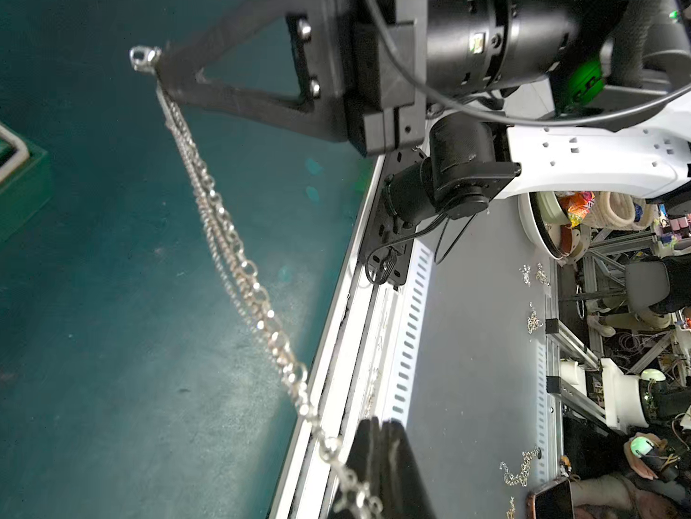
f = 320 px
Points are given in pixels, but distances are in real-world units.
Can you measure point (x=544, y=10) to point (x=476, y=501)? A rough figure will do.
478 mm
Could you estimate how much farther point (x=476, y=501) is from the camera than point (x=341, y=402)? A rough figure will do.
87 mm
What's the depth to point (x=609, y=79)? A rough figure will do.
143 mm
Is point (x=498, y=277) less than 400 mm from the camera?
No
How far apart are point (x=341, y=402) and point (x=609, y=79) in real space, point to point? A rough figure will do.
294 mm
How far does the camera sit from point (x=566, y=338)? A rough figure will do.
612 mm
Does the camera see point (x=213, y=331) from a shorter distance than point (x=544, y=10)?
No
